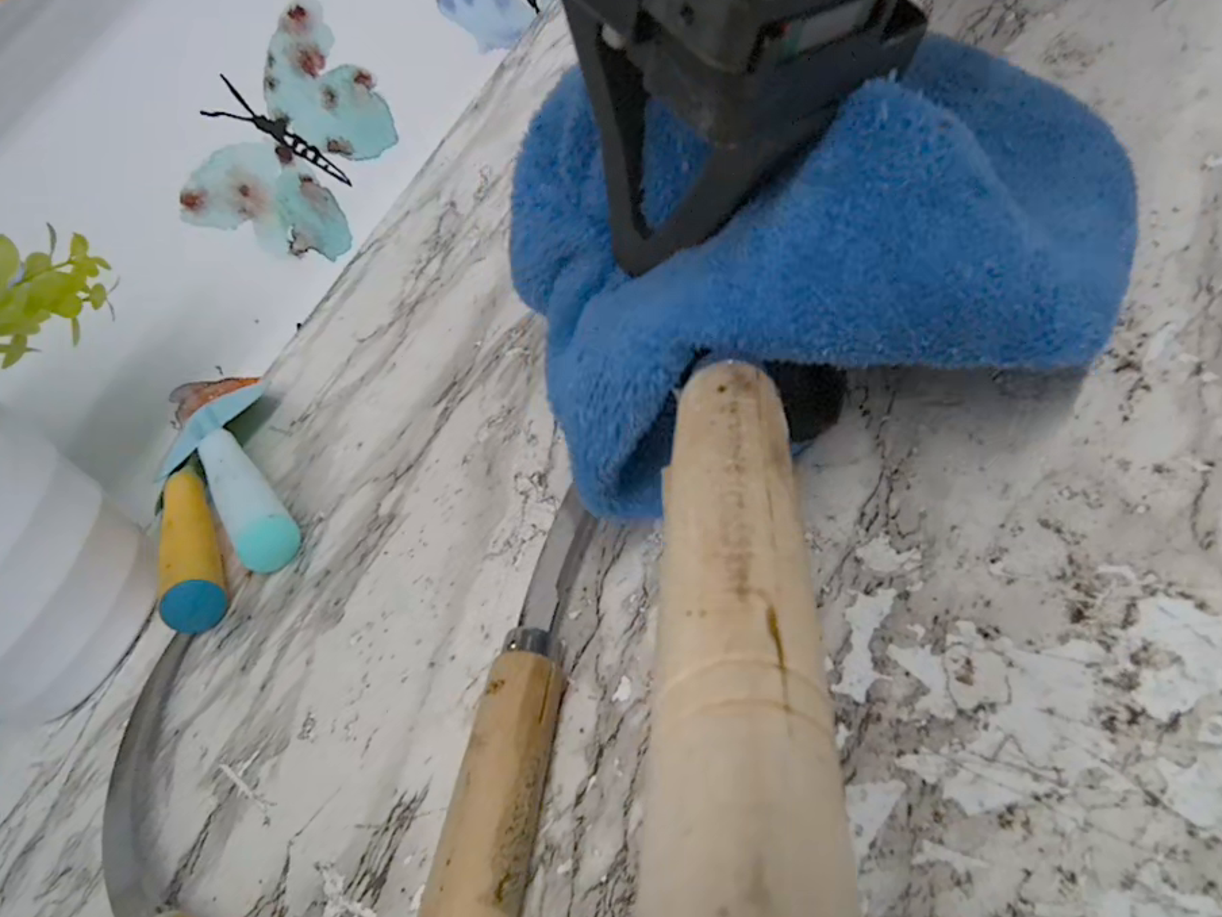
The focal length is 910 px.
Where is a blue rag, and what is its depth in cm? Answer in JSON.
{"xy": [944, 238], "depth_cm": 17.8}
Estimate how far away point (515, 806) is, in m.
0.224
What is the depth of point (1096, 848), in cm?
16.6
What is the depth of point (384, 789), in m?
0.278
